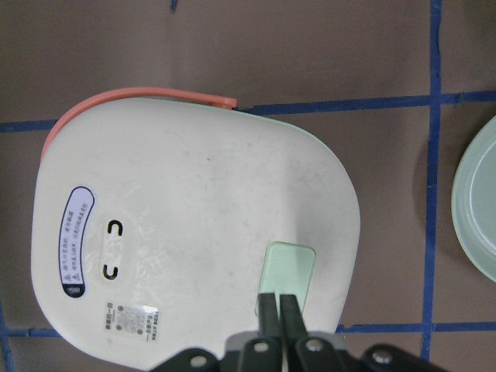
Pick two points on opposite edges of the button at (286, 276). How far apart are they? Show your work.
Real size ≈ 2.6 cm
Edges: (262, 271), (310, 281)
Size in pixels = √((310 - 262)² + (281 - 271)²) = 49 px
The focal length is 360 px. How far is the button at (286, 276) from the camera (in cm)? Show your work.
Depth = focal length · real size / size in pixels = 360 · 2.6 / 49 = 19.1 cm
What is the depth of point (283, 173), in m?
0.183
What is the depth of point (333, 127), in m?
0.356
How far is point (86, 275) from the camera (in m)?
0.197
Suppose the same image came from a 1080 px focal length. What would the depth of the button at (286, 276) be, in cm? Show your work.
Depth = focal length · real size / size in pixels = 1080 · 2.6 / 49 = 57.3 cm
